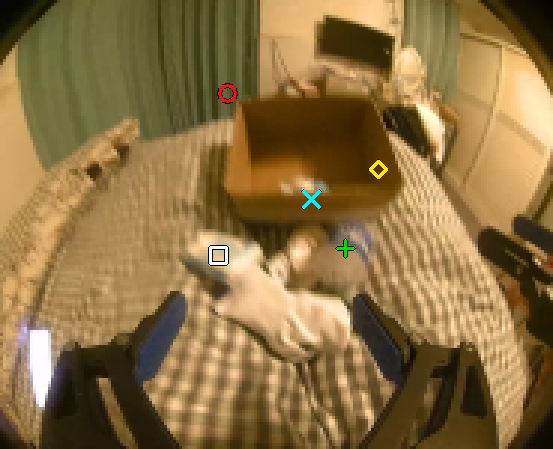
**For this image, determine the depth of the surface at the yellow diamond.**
0.274 m.

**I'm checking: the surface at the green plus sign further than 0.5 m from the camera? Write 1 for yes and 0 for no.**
0

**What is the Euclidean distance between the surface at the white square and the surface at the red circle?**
About 2.086 m apart.

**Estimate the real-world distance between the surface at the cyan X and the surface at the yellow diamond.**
Somewhere around 0.137 m.

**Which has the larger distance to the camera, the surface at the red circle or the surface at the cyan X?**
The surface at the red circle, I'd say.

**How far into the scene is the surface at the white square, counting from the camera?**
0.205 m from the camera.

